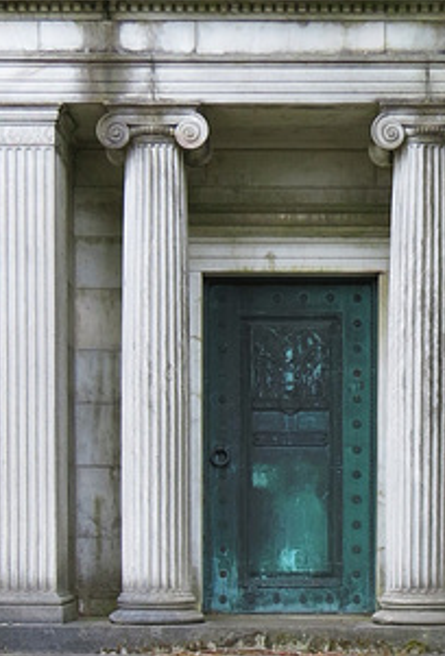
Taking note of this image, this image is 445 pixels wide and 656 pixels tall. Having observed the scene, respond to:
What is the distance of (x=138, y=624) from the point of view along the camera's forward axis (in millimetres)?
6563

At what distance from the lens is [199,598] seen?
24.4ft

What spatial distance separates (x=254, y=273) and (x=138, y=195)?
3.79 feet

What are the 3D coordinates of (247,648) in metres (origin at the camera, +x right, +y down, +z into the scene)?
(0.16, 2.13, 6.55)

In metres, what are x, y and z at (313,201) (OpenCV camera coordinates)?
(0.68, -0.94, 7.72)

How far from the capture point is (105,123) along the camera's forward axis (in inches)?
277

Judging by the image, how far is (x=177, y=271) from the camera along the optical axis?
694 centimetres

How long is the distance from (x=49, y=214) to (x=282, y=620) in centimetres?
325

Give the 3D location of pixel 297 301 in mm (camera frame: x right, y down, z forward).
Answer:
(574, -193, 7750)

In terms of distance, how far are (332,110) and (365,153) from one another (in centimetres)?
80

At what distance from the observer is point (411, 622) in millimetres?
6453

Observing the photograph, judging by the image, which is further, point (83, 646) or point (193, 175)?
point (193, 175)

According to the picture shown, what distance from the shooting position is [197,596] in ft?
24.2

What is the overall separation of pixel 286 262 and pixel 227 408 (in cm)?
118

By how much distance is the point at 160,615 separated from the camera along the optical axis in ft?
21.6

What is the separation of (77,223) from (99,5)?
1.56m

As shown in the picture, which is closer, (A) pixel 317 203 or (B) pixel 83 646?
(B) pixel 83 646

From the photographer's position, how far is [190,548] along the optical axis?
720 centimetres

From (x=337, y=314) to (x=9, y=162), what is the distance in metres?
2.57

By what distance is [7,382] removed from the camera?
6.90 m
